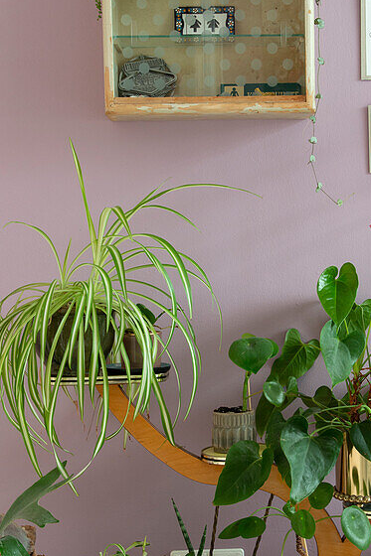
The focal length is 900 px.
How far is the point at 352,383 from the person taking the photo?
1956mm

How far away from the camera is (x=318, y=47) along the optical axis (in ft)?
7.10

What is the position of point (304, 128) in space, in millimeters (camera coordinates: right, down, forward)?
(287, -359, 2170)

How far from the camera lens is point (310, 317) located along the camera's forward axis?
2.18 meters

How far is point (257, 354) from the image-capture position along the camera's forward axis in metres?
1.91

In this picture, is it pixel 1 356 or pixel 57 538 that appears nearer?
pixel 1 356

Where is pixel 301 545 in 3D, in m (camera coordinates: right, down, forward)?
(0.24, 0.56, 1.86)

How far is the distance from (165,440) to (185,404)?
0.78 feet

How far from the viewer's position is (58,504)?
7.21 ft

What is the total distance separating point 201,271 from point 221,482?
1.62 feet

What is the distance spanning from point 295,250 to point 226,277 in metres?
0.18

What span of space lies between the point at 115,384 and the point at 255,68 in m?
0.78

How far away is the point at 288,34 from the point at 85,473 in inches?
44.9

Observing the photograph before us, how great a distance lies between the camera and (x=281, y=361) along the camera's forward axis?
191cm

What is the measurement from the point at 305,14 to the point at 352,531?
3.60 feet

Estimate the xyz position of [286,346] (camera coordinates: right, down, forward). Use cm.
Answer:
(22, 15, 193)

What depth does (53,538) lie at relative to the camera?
2.20 meters

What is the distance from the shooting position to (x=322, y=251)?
2.18 m

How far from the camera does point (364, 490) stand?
1857 mm
